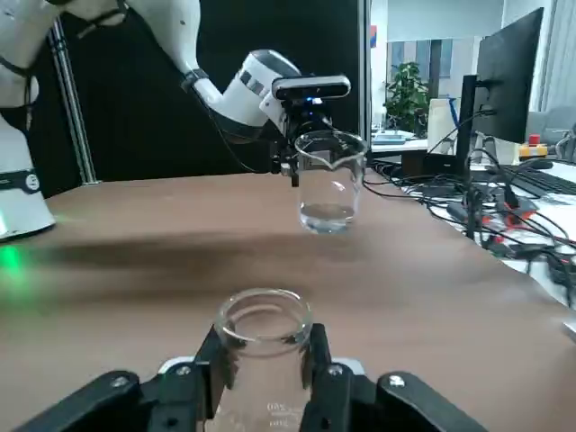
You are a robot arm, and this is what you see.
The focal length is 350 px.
Checking: how far is the point at (522, 32) from my camera right now?
1: 89.4 cm
2: 204.1 cm
3: 135.1 cm
4: 308.4 cm
1
Please tell me the depth of the point at (283, 339) as seen from the camera.
1: 13.0 cm
2: 25.8 cm
1
What's the depth of the point at (163, 190) in this frame?
1: 76.8 cm
2: 126.0 cm
3: 339.4 cm
4: 206.8 cm
2
Find the depth of the point at (236, 25).
1: 130.3 cm
2: 237.5 cm
3: 71.5 cm
4: 433.1 cm
1
Which is further into the scene, the point at (177, 309) or the point at (104, 174)?
1: the point at (177, 309)
2: the point at (104, 174)
2
How far is the point at (141, 282) from me, looking through this camera?
1: 113.5 cm
2: 55.9 cm
2
